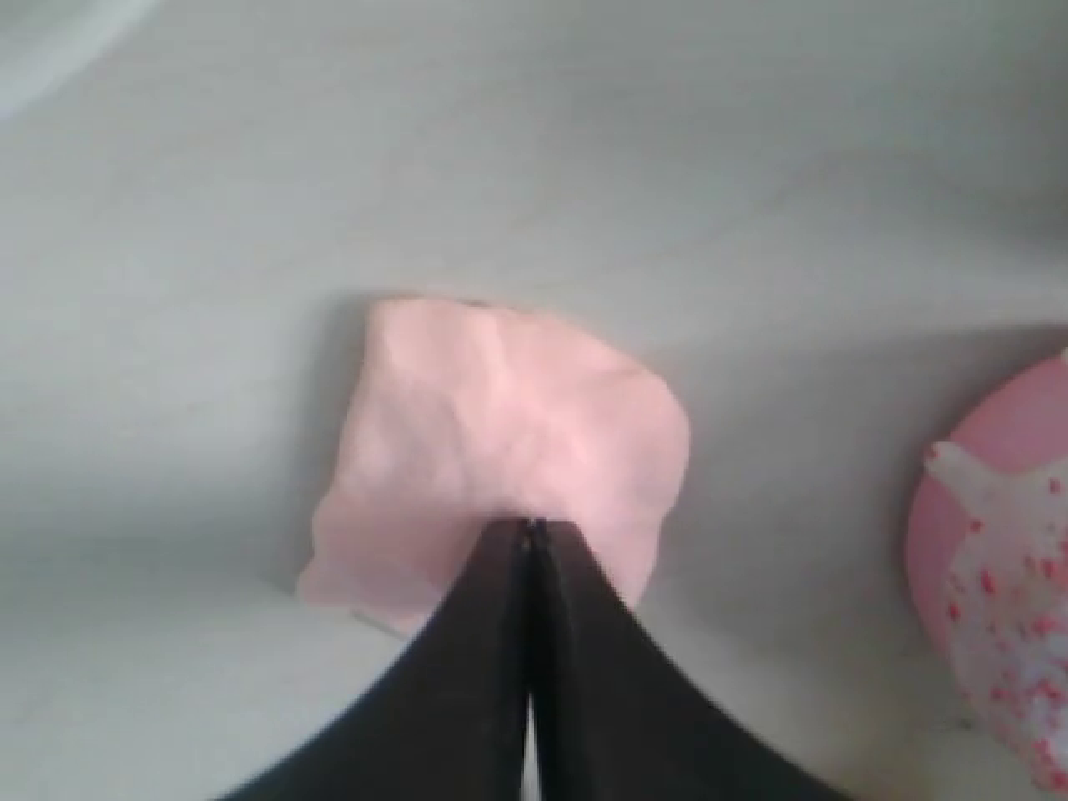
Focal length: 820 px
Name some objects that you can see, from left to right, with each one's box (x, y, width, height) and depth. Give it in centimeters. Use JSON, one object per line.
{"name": "pink cloth", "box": [299, 299, 390, 333], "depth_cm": 12.2}
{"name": "pink round object", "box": [906, 354, 162, 442], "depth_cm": 11.3}

